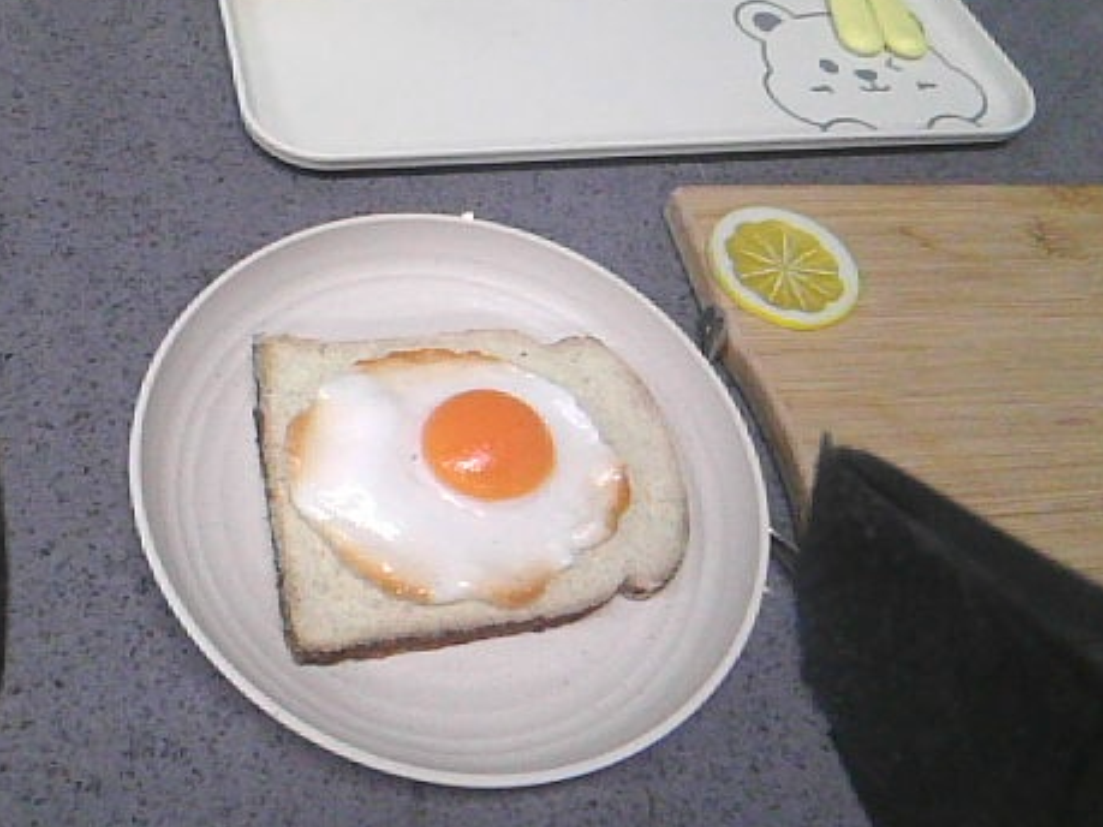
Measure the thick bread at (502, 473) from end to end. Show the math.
Real span ~ 13.5 cm
Endpoints: (266, 503), (676, 452)
Span in pixels = sqrt((676 - 266)**2 + (503 - 452)**2) = 413 px
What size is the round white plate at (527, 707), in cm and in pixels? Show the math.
Real span ~ 19.4 cm
Endpoints: (156, 353), (741, 646)
Span in pixels = sqrt((741 - 156)**2 + (646 - 353)**2) = 654 px
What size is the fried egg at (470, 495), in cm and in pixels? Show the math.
Real span ~ 9.0 cm
Endpoints: (360, 363), (545, 585)
Span in pixels = sqrt((545 - 360)**2 + (585 - 363)**2) = 289 px
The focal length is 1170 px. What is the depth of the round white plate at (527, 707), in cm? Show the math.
Depth = focal length * real span / span in pixels = 1170 * 19.4 / 654 = 34.7 cm
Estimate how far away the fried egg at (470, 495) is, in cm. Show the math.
Depth = focal length * real span / span in pixels = 1170 * 9.0 / 289 = 36.4 cm
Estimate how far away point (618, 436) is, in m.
0.389
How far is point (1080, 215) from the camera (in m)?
0.508
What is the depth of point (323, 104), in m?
0.496
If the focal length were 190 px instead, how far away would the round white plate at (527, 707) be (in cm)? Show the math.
Depth = focal length * real span / span in pixels = 190 * 19.4 / 654 = 5.6 cm
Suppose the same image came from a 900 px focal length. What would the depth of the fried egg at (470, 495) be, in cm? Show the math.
Depth = focal length * real span / span in pixels = 900 * 9.0 / 289 = 28.0 cm
